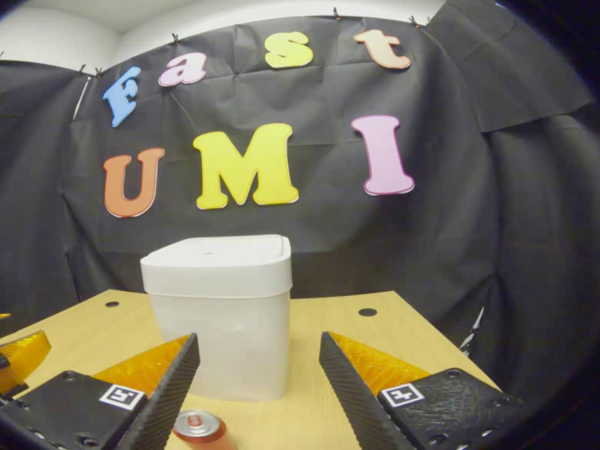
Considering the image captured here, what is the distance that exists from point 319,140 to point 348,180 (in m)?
0.180

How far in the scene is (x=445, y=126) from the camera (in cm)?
68.8

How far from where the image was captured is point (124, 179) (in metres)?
0.788

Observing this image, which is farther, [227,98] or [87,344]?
[227,98]

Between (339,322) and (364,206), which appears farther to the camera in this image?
(364,206)

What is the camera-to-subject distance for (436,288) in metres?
0.750

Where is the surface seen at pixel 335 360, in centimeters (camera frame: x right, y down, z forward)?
(2.2, 8.3, 11.4)

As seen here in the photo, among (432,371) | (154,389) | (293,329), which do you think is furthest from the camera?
(293,329)

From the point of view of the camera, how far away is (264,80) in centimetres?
75.9

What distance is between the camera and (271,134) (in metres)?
0.767

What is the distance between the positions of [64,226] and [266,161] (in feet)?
3.287

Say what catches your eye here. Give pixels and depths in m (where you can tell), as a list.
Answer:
- white desktop bin (219,314): 0.274 m
- red pop can (205,434)

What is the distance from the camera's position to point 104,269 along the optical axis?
0.801 metres

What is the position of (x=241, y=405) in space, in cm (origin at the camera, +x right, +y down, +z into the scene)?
(-8.3, 35.3, 30.4)

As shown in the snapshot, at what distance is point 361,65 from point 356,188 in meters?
0.551

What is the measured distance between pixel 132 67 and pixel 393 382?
1.466 m

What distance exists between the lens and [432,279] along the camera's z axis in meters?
0.754

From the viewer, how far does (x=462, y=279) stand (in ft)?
2.375
